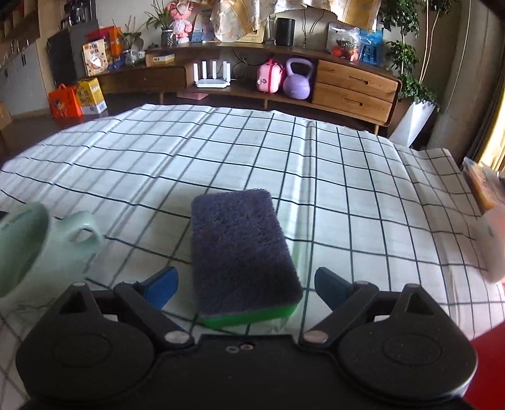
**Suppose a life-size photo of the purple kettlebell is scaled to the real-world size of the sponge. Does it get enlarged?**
No

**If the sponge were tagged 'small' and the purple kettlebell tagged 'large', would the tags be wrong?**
No

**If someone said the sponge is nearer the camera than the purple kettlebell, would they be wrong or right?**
Right

